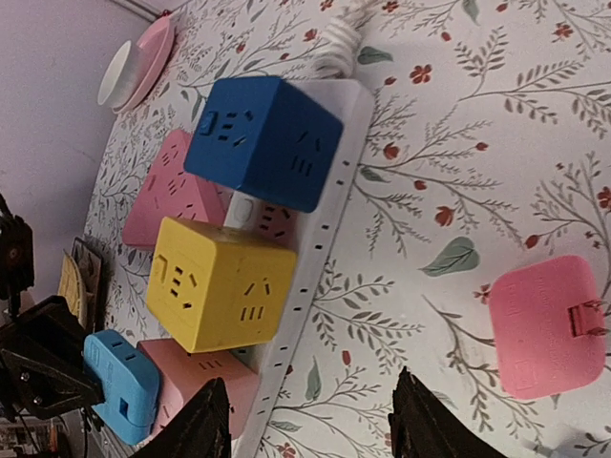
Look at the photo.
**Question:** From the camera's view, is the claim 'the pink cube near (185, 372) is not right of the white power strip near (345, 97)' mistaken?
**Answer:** no

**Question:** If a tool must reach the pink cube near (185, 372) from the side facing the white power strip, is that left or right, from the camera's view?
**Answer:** right

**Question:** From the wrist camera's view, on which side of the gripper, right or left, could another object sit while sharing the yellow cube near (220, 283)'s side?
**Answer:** left

